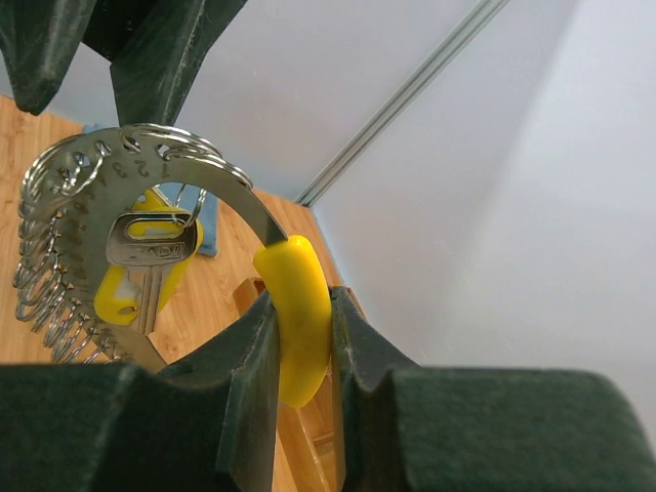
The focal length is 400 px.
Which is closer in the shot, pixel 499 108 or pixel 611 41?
pixel 611 41

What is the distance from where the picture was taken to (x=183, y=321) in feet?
1.811

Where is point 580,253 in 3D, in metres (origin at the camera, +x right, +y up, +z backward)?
(0.401, -0.016, -0.620)

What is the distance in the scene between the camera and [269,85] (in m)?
0.803

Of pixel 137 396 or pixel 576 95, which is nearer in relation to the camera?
pixel 137 396

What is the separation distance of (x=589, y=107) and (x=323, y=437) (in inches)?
26.62

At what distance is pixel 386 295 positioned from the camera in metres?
0.855

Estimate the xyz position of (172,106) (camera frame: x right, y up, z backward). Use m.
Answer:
(-0.047, 0.042, -0.121)

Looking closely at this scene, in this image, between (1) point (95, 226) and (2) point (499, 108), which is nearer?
(1) point (95, 226)

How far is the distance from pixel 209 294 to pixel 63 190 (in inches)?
21.05

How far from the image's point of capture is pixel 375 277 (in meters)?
0.885

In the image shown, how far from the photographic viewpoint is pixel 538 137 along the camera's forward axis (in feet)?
2.304

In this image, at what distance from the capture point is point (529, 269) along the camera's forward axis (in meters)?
0.668

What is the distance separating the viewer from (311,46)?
0.771 m

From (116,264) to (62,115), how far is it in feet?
2.430

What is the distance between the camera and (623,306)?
568 millimetres

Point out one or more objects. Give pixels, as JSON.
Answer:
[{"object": "keyring", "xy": [220, 190]}]

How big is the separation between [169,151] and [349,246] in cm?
86.8
